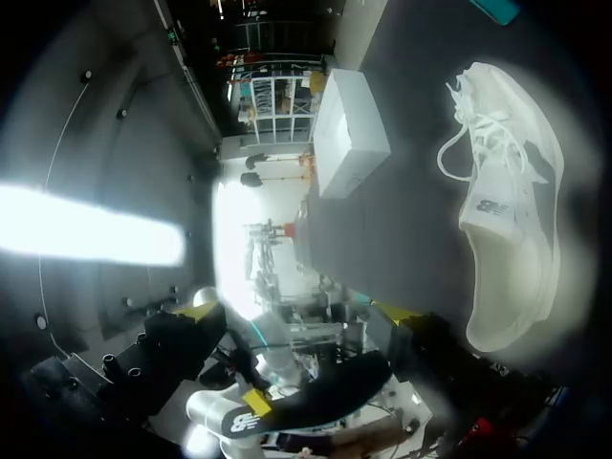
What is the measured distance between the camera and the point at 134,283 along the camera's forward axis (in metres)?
2.253

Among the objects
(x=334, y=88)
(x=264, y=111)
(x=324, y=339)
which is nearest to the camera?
(x=334, y=88)

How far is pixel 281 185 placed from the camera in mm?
4847

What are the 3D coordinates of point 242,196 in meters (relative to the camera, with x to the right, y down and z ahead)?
(-1.406, -0.876, 4.826)

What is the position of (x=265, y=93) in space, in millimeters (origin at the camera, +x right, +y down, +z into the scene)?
(-619, -2540, 3035)

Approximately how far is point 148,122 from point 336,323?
4.024m

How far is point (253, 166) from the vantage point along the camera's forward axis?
4839 mm

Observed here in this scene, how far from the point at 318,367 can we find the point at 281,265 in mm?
2955

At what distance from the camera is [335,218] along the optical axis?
0.936 metres

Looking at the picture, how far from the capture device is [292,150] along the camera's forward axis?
4.895m

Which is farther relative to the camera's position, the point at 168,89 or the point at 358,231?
the point at 168,89

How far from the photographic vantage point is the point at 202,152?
4.634m

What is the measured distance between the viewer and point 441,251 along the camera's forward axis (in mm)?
274

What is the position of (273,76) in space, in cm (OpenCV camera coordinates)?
(-41.7, -256.7, 261.0)

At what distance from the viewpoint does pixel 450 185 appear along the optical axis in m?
0.239

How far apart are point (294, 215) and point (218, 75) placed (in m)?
3.853

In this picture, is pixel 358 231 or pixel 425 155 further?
pixel 358 231

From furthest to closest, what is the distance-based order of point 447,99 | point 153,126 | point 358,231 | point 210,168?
point 210,168, point 153,126, point 358,231, point 447,99

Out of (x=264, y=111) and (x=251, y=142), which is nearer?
(x=264, y=111)

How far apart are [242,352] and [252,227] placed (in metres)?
1.503

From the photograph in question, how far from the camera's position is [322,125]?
0.605m

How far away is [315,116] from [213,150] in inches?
112.62

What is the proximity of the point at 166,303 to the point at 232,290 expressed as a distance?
189.4 cm
